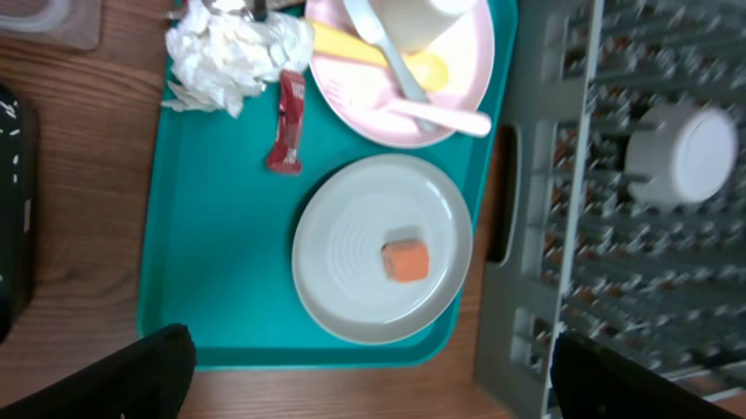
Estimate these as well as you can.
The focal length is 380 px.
is a 3 centimetres opening between the fingers too small for the orange food cube at 405,254? Reply YES or NO.
=> YES
The red sachet at 283,162 is fixed in place; which horizontal direction should the orange food cube at 405,254 be shifted to reach it?
=> left
Ignoring left and right, is the orange food cube at 405,254 up or down from the red sachet at 283,162 in the picture?
=> down
